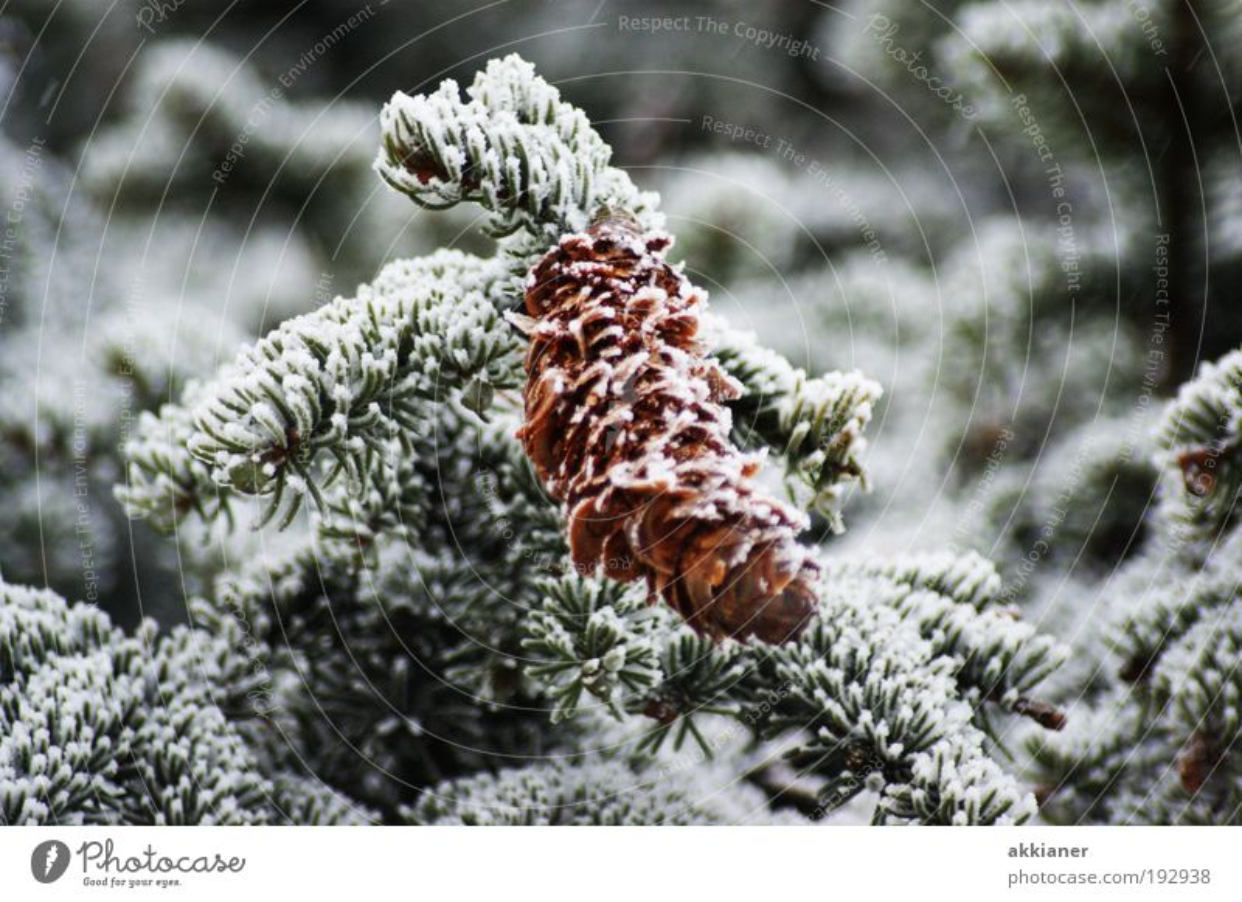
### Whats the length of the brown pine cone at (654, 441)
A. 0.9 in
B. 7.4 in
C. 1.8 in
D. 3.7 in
D

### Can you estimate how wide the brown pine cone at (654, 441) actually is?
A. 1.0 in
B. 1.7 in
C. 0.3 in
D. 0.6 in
B

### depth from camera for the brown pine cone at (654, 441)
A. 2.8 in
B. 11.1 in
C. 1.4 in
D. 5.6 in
B

